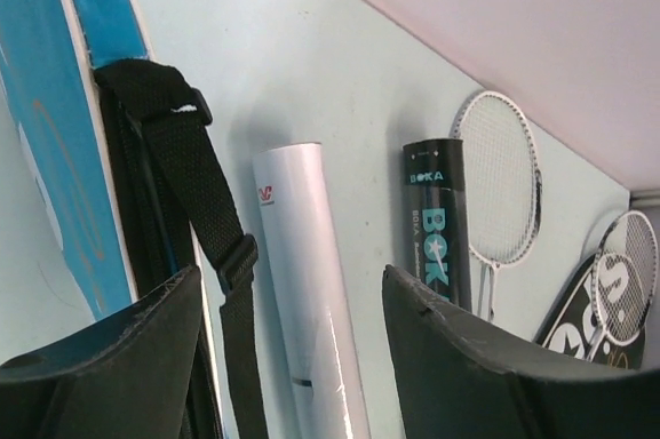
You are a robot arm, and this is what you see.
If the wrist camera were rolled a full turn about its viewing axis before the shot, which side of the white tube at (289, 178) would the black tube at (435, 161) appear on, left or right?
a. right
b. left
a.
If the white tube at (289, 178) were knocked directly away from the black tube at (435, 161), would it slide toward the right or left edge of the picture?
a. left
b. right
a.
